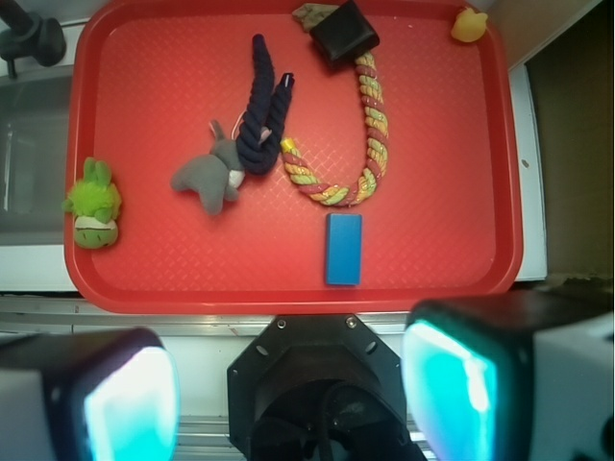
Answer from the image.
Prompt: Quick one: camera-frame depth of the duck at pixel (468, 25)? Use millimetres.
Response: Roughly 279 mm

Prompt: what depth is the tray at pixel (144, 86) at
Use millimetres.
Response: Roughly 283 mm

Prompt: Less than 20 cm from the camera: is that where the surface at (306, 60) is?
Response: No

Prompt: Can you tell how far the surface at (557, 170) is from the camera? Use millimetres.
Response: Roughly 285 mm

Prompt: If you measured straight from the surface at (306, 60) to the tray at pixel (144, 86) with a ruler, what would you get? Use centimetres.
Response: Roughly 15.2 cm

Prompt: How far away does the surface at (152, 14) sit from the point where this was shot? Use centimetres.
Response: Roughly 28.4 cm

